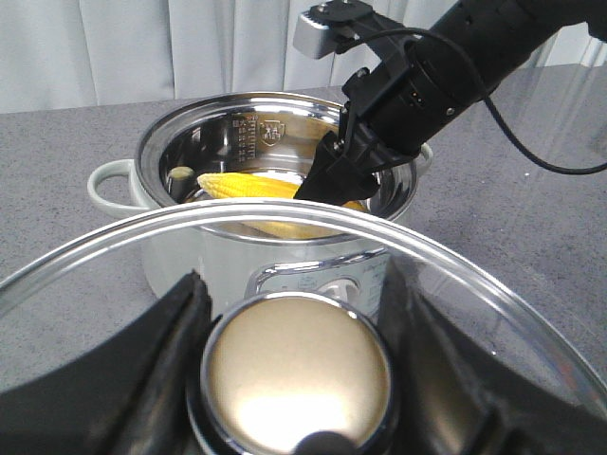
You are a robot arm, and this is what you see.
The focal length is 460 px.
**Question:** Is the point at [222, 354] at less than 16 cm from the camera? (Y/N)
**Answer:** Y

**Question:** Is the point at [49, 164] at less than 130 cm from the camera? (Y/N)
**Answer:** Y

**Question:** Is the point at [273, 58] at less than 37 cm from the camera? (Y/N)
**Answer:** N

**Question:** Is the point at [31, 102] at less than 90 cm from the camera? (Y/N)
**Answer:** Y

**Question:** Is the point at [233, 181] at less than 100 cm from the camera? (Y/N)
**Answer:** Y

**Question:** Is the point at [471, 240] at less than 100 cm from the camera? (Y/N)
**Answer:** Y

